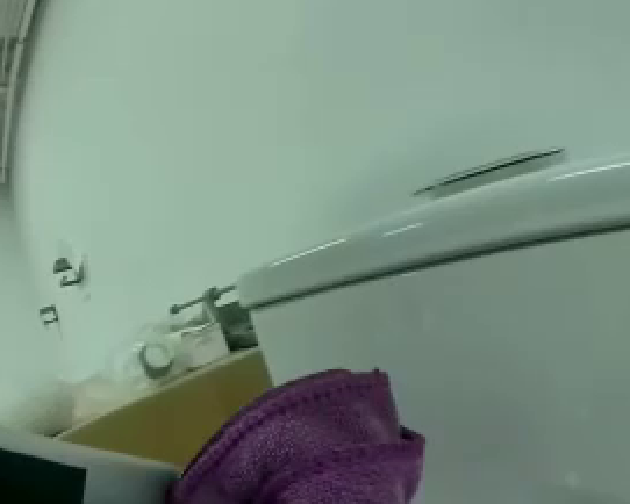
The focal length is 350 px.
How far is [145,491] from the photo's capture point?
3.97 inches

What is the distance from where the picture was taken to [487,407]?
140mm

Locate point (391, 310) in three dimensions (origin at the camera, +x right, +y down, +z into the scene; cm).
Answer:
(3.9, 2.8, 17.3)

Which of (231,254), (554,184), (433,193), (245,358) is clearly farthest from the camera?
(231,254)

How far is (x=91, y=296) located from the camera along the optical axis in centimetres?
138.6

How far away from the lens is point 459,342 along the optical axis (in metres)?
0.149

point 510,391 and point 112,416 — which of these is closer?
point 510,391

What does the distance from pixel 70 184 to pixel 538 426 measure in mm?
1687

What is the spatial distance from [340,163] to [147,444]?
381 millimetres

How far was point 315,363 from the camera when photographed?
8.60 inches

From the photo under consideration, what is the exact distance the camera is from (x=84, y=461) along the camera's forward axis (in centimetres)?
9.0

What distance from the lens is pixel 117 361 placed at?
0.533 meters

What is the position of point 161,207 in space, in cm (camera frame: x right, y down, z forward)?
(-34.6, -11.0, 81.0)

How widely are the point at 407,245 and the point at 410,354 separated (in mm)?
55

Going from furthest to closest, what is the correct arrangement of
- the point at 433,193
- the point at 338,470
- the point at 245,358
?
1. the point at 245,358
2. the point at 433,193
3. the point at 338,470

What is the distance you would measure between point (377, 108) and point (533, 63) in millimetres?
174

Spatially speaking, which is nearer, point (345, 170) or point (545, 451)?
point (545, 451)

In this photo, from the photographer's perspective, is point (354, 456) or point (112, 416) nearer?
point (354, 456)

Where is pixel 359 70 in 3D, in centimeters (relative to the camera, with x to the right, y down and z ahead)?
(4.7, -22.0, 42.6)

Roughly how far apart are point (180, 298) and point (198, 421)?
544 mm

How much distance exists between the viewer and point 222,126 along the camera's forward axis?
0.620 metres

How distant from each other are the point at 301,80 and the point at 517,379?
47.3 cm

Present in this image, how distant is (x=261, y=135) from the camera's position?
1.820 ft
